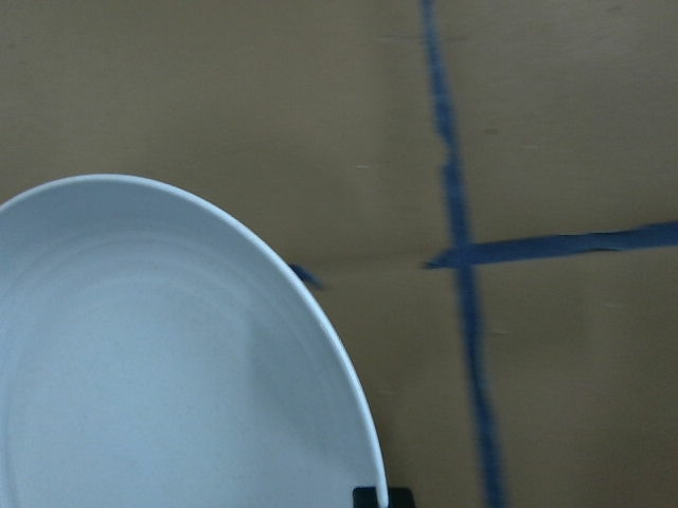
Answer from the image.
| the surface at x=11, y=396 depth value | 22.2 centimeters |
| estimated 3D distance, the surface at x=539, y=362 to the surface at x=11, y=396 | 24.0 centimeters |
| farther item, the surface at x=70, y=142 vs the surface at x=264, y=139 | the surface at x=70, y=142 |
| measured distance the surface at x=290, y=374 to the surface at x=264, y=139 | 15.1 centimeters |
